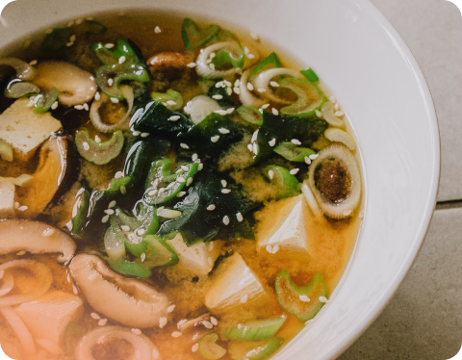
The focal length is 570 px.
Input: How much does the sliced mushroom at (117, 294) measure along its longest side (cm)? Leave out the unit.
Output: 4.1
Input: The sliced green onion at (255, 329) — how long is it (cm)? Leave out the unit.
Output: 2.3
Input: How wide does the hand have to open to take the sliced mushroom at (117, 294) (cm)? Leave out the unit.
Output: 1.6
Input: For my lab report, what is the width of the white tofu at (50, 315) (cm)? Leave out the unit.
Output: 1.9
